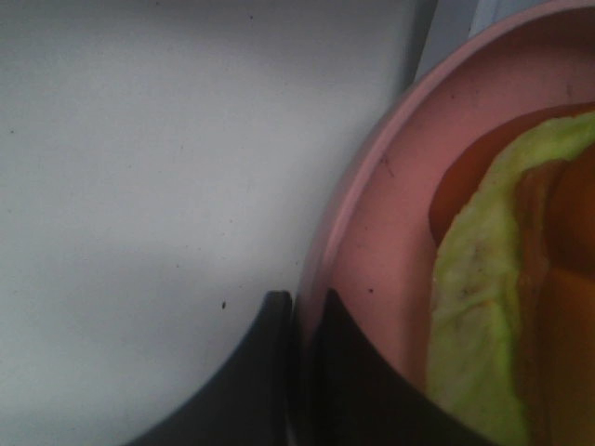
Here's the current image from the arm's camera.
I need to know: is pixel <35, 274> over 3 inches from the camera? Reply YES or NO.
YES.
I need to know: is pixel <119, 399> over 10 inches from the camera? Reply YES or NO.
NO.
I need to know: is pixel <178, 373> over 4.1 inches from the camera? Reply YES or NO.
YES.
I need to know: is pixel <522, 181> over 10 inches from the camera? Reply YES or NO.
NO.
